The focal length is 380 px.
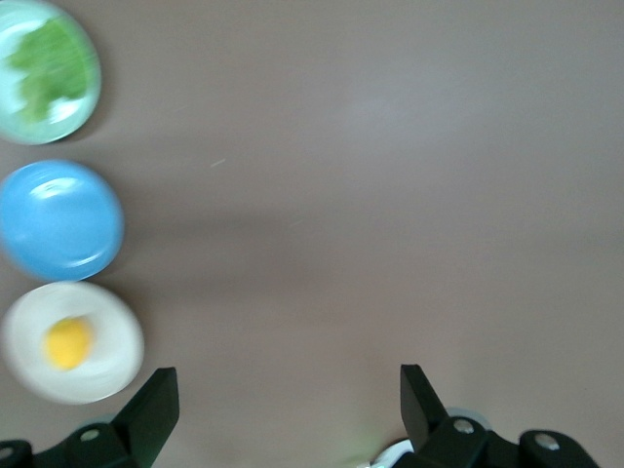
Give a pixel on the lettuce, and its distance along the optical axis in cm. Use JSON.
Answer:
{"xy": [46, 60], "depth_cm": 57.0}

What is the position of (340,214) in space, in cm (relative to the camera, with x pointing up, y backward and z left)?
(3.4, -62.7, -4.3)

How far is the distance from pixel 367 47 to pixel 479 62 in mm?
173

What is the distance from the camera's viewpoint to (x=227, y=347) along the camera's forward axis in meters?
0.684

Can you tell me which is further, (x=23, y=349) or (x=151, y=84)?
(x=23, y=349)

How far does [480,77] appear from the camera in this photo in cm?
57.6

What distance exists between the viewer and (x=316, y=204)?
62.4 centimetres

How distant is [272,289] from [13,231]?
43.4 cm

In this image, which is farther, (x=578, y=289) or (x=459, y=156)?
(x=578, y=289)

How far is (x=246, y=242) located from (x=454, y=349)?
1.372 ft

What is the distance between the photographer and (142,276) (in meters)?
0.657

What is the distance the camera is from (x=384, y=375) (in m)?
0.691

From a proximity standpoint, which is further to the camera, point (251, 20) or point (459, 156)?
point (459, 156)

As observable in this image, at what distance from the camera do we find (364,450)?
72.7 cm

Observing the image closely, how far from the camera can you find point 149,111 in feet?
1.955

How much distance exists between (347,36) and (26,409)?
88.5 centimetres

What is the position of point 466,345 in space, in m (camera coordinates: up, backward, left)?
(-0.198, -0.675, -0.273)

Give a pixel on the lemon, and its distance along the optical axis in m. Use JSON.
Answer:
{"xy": [66, 342], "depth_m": 0.611}

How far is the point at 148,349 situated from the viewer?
687 millimetres
